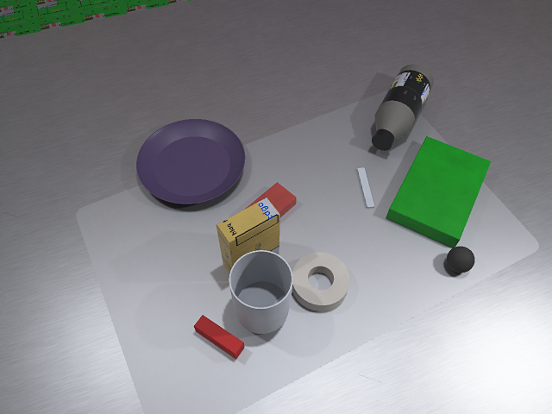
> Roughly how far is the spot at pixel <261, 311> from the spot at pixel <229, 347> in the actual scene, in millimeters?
69 mm
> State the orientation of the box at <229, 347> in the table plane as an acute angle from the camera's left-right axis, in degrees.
33 deg
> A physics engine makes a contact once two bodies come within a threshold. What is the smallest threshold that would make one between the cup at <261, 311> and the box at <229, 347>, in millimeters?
18 mm
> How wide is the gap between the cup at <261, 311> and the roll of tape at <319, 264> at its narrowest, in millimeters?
9 mm
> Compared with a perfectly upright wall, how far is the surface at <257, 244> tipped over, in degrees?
0 deg
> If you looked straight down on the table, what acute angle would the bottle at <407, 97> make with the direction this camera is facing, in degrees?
27 deg
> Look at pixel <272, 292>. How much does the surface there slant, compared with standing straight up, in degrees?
90 deg
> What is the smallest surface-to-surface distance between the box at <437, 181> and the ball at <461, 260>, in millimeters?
8 mm
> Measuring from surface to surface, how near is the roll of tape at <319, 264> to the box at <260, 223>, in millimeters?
30 mm
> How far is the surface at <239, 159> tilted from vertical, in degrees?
55 deg
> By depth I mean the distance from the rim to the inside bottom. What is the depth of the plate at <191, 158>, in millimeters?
14 mm
